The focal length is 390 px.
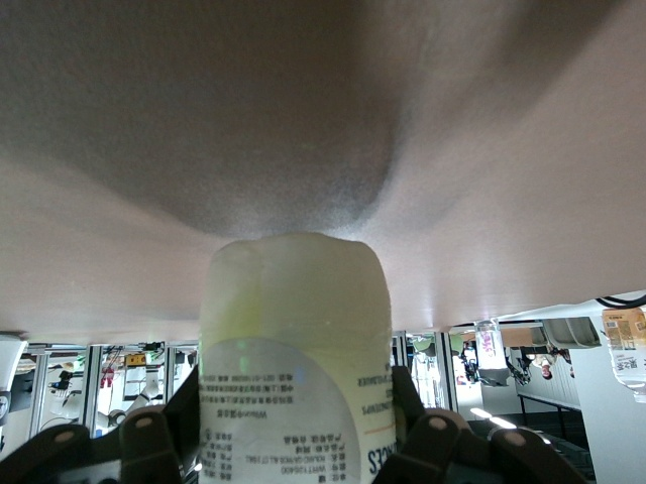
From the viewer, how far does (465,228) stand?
173 millimetres

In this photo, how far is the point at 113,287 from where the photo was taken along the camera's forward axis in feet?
0.89

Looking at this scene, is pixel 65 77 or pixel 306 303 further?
pixel 306 303

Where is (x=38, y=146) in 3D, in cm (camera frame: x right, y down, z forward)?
(-6.7, -2.3, 9.0)

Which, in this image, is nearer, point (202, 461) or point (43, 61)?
point (43, 61)

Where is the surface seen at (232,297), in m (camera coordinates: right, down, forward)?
(-0.030, 0.016, 0.124)

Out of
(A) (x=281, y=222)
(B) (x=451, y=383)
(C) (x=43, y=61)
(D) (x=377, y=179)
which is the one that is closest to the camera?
(C) (x=43, y=61)

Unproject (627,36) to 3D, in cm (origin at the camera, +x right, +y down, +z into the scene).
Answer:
(5.1, -3.6, 6.7)

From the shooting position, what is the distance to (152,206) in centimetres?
12.9

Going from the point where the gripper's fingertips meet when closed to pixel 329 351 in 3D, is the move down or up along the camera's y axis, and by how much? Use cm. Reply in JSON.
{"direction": "up", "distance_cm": 3.0}

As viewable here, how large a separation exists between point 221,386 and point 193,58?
92mm

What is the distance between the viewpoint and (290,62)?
0.223 ft

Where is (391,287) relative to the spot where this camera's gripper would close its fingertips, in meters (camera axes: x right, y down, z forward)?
(0.066, -0.026, 0.173)

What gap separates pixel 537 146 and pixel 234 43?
8.1 centimetres

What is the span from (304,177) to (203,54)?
5.2cm

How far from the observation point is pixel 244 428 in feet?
0.37

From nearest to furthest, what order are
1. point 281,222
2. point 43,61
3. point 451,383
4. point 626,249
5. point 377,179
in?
1. point 43,61
2. point 377,179
3. point 281,222
4. point 626,249
5. point 451,383

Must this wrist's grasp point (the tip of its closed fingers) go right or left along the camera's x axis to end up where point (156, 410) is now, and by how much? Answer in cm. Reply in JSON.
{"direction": "left", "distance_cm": 4.0}

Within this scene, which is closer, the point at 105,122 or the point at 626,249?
the point at 105,122

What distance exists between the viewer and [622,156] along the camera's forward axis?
0.11 m

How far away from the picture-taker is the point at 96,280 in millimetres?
243

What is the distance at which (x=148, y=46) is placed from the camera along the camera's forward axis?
0.06 metres

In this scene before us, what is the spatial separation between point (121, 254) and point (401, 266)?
15.9 cm

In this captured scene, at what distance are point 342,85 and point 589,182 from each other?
0.10m

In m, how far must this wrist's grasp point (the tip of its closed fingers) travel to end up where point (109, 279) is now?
0.15

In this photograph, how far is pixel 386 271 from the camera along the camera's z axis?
26.2 centimetres
